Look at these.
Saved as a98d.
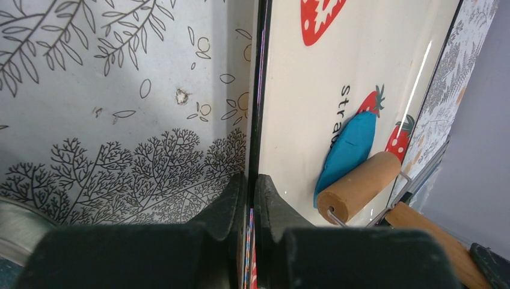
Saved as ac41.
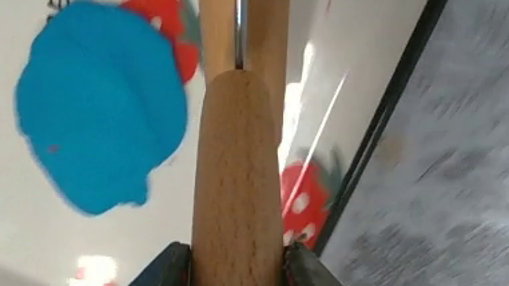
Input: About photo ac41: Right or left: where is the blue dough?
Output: left
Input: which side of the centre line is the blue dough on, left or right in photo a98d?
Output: right
